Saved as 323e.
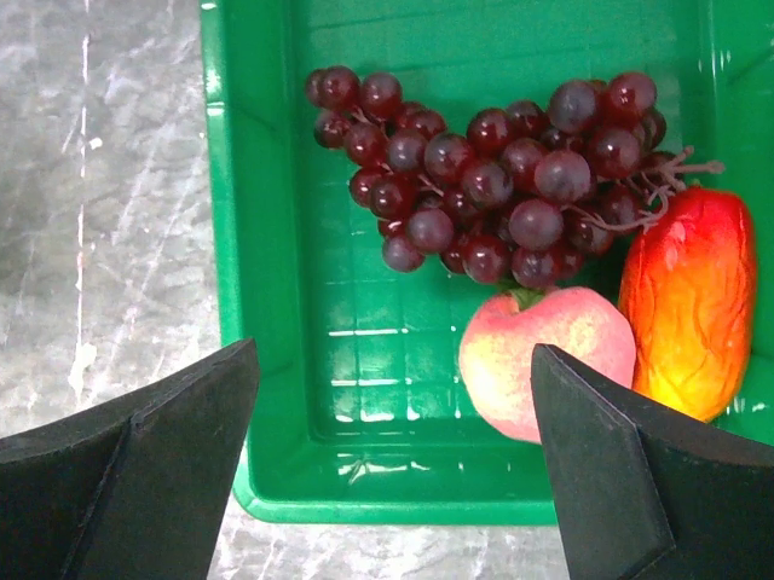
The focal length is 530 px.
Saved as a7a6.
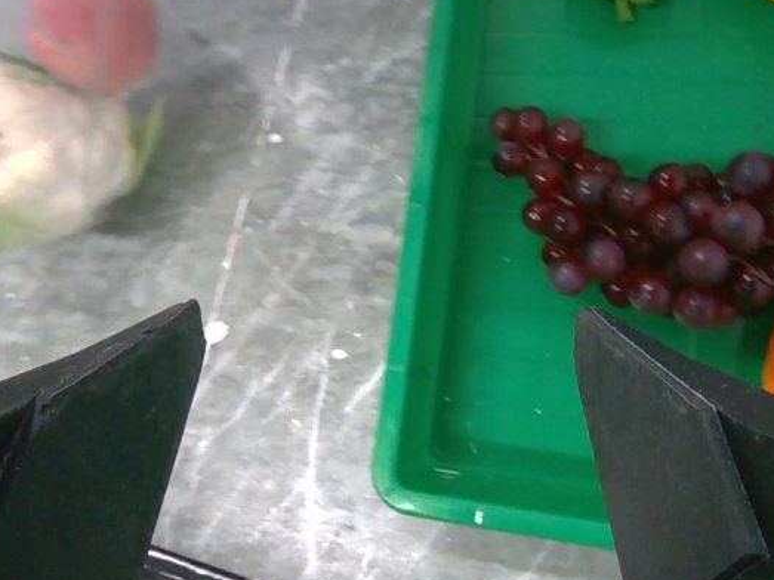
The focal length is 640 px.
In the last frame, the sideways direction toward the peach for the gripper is left.
